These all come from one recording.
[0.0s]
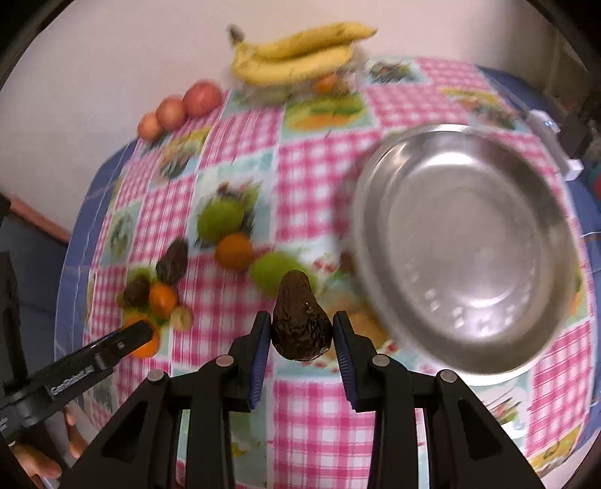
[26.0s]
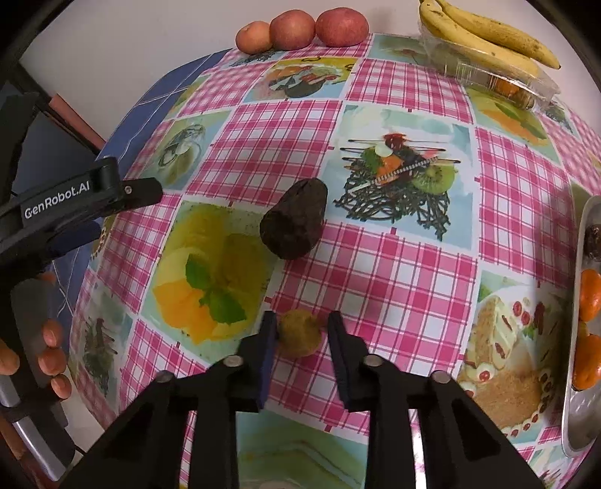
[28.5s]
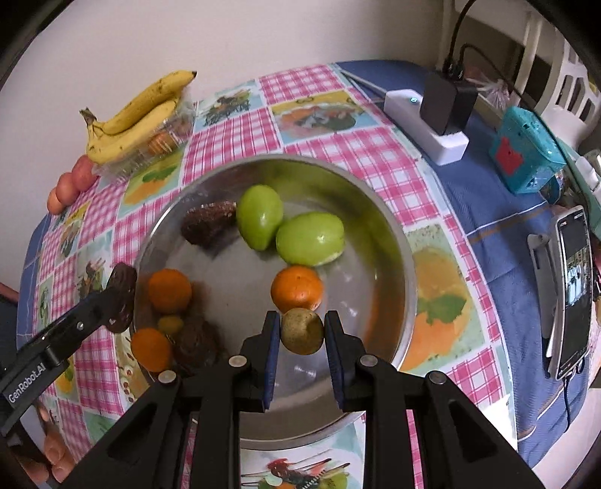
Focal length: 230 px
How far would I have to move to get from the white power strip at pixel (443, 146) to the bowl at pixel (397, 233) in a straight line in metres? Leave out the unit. 0.133
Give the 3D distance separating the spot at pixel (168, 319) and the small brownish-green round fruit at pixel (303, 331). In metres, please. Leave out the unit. 0.126
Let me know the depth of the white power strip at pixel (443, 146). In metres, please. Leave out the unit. 0.186
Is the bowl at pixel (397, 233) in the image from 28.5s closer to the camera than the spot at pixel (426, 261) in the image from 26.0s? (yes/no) no
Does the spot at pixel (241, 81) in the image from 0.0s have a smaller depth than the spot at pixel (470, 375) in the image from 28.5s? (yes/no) no
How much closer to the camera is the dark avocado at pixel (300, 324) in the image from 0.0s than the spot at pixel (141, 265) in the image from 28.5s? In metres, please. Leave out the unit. 0.065
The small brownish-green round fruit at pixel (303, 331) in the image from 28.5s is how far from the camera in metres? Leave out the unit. 0.115
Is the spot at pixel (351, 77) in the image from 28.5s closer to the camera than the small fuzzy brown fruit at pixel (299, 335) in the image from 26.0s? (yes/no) no
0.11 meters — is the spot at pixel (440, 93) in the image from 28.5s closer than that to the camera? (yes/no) no
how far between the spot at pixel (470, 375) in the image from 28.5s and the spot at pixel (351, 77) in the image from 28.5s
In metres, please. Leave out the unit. 0.429
